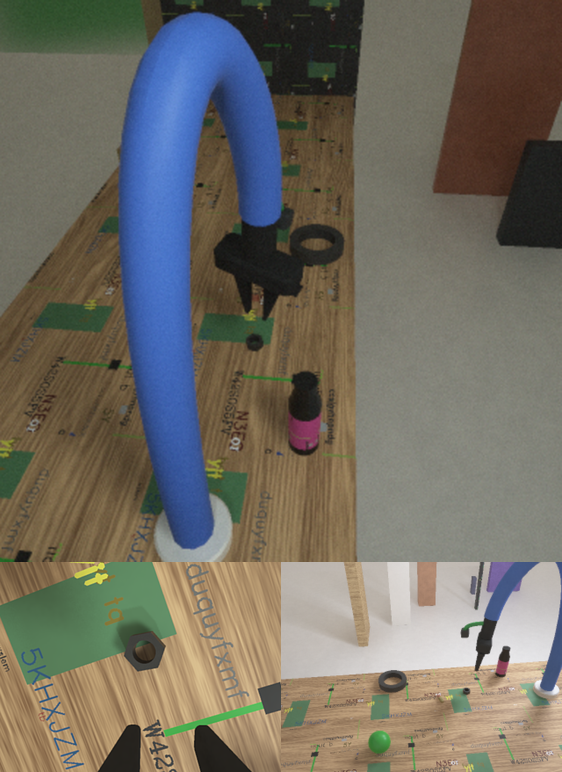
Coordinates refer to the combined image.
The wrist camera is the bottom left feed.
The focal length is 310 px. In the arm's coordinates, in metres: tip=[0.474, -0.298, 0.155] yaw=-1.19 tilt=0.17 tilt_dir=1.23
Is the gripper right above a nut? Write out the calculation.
Nut: at (134, 656)
Going straight down, the gripper lands at: (175, 682)
Error right in the image ~ -0.029 m
Error up in the image ~ 0.021 m
Image right, in the arm's axes = (cos(yaw), sin(yaw)) = (cos(-1.19), sin(-1.19)) = (0.372, -0.928)
Image up, in the arm's axes = (-sin(yaw), cos(yaw)) = (0.928, 0.372)
Move = error right * image right + error up * image up = -0.029 * (0.372, -0.928) + 0.021 * (0.928, 0.372) = (0.009, 0.035) m
Goal = tip + move = (0.474, -0.298) + (0.009, 0.035) = (0.483, -0.263) m
Length of the move = sqrt(0.009**2 + 0.035**2) = 0.036 m
Lined up (within 0.02 m)? 0.036 >= 0.02, so no
